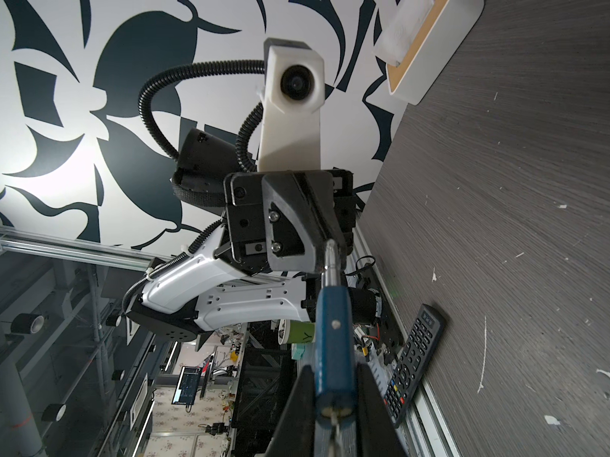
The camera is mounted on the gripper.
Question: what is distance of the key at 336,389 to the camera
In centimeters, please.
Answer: 7.3 centimetres.

